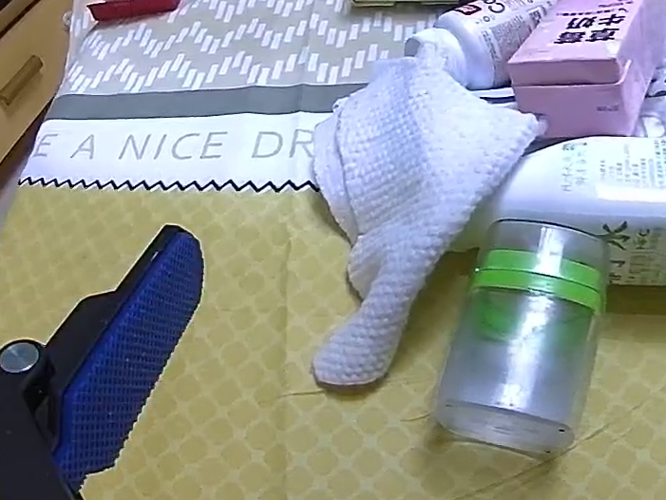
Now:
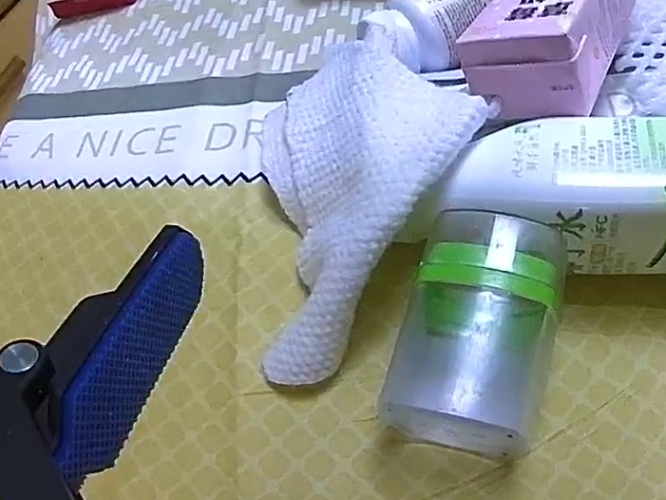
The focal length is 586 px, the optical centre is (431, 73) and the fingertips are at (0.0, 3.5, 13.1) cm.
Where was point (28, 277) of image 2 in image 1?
[68, 274]
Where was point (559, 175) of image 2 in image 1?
[605, 190]
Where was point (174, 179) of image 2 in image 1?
[221, 184]
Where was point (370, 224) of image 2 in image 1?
[429, 232]
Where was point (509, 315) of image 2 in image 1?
[557, 319]
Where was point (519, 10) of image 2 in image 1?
[567, 34]
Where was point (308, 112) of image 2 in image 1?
[361, 123]
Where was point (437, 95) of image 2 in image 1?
[490, 112]
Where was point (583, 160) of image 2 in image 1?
[627, 176]
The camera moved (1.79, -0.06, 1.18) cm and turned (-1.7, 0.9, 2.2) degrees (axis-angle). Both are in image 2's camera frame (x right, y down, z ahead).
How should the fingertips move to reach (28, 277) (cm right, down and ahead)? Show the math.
Match in image 1: (68, 274)
Lens distortion: too large to triangulate
Depth ≈ 21.1 cm
Right of the camera ≈ -18.7 cm
Down from the camera ≈ 9.4 cm
Offset = (right, down, depth) − fingertips = (-18.7, 9.4, 21.1) − (0.0, 3.5, 13.1) = (-18.7, 5.9, 8.0) cm
Would the fingertips close on that exact spot? no
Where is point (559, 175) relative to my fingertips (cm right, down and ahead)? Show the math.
Match in image 1: (605, 190)
Lens distortion: too large to triangulate
Depth ≈ 19.0 cm
Right of the camera = (x − centre x) × depth ÷ focal length = (559 − 431) × 19.0 ÷ 586 = 4.2 cm
Down from the camera = (y − centre y) × depth ÷ focal length = (175 − 73) × 19.0 ÷ 586 = 3.3 cm
Offset = (right, down, depth) − fingertips = (4.2, 3.3, 19.0) − (0.0, 3.5, 13.1) = (4.2, -0.2, 5.9) cm
Would the fingertips close on that exact spot? no
